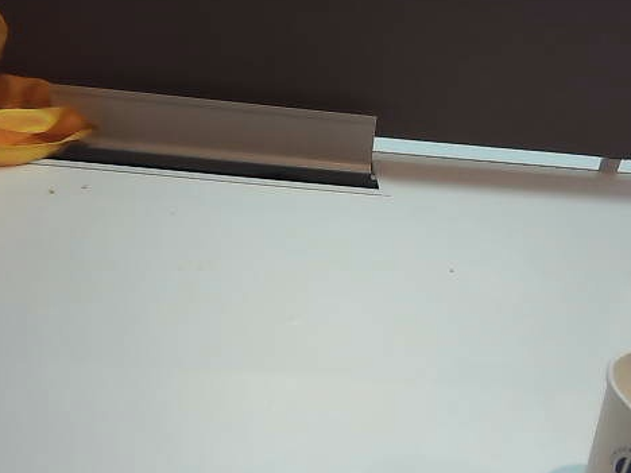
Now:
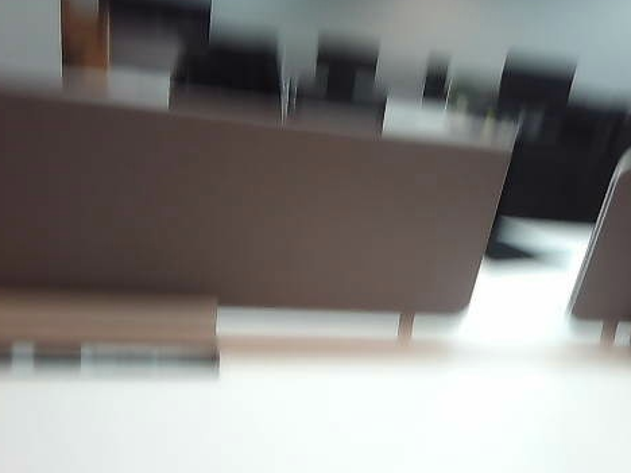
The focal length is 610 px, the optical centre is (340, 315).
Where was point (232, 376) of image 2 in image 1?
[393, 197]
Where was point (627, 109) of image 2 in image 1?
out of view
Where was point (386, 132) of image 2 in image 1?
out of view
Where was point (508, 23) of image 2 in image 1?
out of view
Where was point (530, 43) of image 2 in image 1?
out of view
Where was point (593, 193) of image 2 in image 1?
out of view
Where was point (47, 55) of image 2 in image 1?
out of view
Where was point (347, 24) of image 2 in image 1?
out of view
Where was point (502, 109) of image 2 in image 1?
out of view
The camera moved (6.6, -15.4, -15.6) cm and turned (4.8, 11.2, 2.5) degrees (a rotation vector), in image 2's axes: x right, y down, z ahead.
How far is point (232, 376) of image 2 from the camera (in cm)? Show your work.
Match in image 1: (393, 197)
Lens distortion: small
Corrected for the turn = (393, 197) rotated by (-4.8, -11.2, -2.5) degrees = (269, 250)
Disparity in y = 250 − 376 = -126 px
Pixels from centre = 250 − 315 = -65 px
Depth = (focal length × move down − pixels from centre × move ahead) / disparity = (610 × (-15.4) − (-65) × (-15.6)) / (-126) = (-9394 − 1014) / (-126) = -10408 / (-126) = 82.6 cm
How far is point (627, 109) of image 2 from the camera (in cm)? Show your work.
Match in image 1: out of view, so can't triangulate
Depth ≈ 254.5 cm
